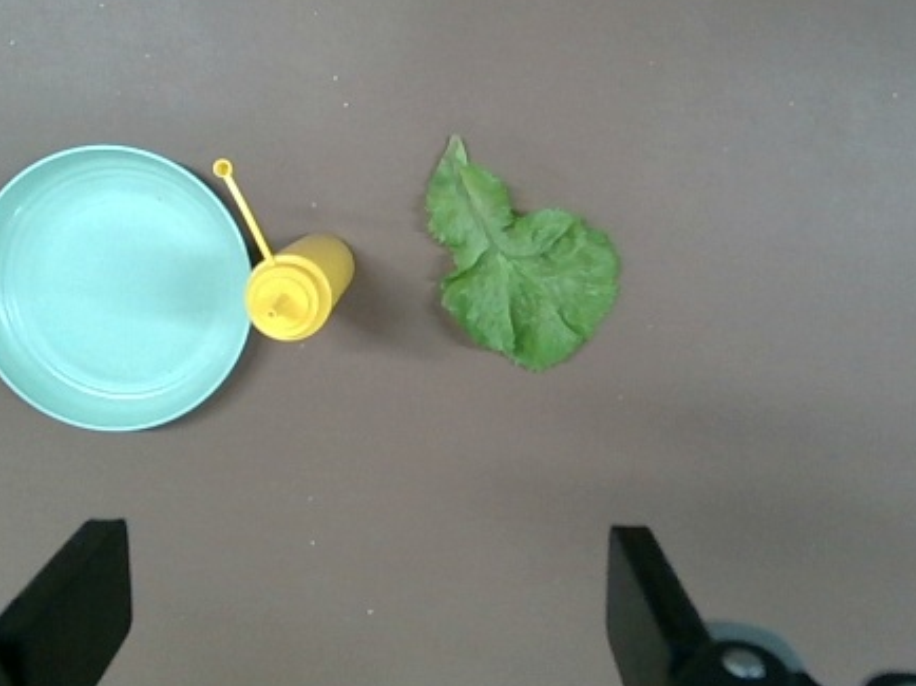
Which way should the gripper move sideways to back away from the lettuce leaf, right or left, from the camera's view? Left
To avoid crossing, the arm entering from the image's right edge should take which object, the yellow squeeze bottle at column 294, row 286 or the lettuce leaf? The lettuce leaf
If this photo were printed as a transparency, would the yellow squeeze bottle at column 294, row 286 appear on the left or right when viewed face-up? Left
